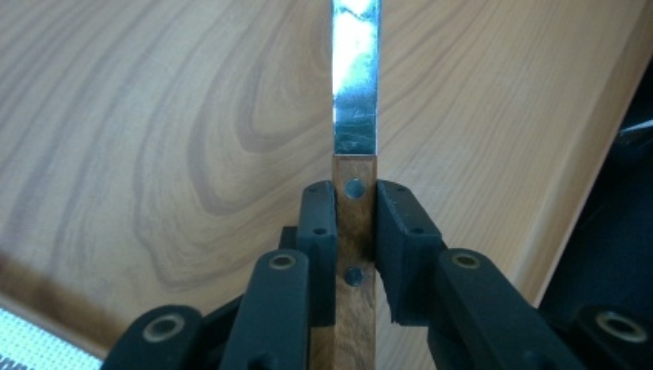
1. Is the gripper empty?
No, the gripper is holding something by its handle.
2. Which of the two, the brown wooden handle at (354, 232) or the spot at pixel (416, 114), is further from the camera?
The spot at pixel (416, 114).
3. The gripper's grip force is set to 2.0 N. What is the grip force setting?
The grip force is set to 2.0 N.
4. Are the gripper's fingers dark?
Yes, the gripper's fingers are dark.
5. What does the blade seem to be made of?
Shiny metal
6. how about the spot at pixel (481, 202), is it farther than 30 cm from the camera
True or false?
False.
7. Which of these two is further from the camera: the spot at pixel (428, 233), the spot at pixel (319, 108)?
The spot at pixel (319, 108).
